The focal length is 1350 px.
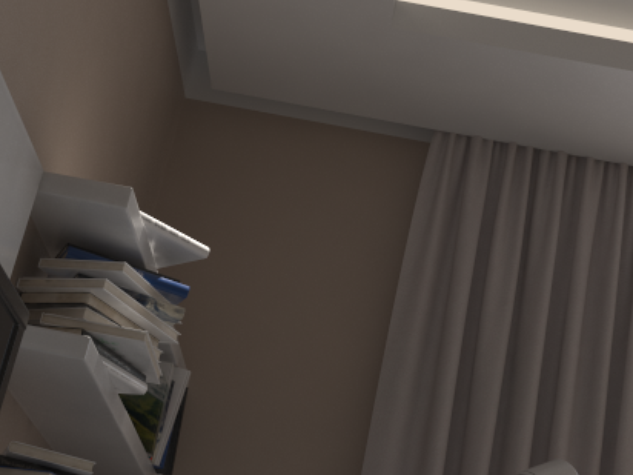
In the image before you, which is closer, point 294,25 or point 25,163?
point 25,163

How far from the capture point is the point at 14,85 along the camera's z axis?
8.70ft

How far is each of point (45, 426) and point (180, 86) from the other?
1.38 meters

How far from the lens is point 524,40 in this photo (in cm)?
372

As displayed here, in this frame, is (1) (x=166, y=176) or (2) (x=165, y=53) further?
(1) (x=166, y=176)

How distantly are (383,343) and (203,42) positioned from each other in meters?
1.15

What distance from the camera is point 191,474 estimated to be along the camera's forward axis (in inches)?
153

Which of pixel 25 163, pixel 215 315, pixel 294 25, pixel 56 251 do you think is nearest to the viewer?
pixel 25 163

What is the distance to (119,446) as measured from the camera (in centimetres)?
329

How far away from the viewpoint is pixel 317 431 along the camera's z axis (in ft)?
12.9

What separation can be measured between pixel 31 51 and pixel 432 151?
176cm

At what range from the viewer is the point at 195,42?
437 cm

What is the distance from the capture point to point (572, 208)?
415 centimetres

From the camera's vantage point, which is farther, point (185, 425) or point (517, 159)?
point (517, 159)

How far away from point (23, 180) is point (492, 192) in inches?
74.0

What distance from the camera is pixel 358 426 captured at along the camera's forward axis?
3.95m

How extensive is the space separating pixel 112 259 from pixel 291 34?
115 cm

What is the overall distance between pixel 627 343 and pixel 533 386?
0.32m

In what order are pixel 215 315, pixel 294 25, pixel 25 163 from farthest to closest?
pixel 215 315, pixel 294 25, pixel 25 163

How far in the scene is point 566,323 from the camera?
393 centimetres

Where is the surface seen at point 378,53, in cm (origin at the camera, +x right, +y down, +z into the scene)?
(18, -53, 387)

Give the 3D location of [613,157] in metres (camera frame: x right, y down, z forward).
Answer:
(0.92, -0.25, 4.15)

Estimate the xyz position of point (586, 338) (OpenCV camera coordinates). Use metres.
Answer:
(0.80, 0.30, 3.97)
